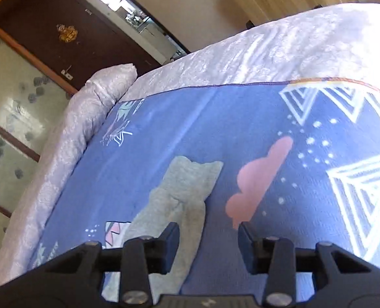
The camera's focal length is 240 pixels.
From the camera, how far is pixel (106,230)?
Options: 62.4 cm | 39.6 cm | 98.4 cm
39.6 cm
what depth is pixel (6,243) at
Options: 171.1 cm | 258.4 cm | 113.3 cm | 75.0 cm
113.3 cm
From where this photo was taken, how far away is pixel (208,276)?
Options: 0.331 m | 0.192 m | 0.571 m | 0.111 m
0.192 m
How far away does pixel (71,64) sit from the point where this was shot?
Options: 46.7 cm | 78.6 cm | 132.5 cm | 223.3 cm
223.3 cm
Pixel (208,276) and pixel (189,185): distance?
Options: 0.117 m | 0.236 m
0.117 m
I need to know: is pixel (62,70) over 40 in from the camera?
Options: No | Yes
Yes
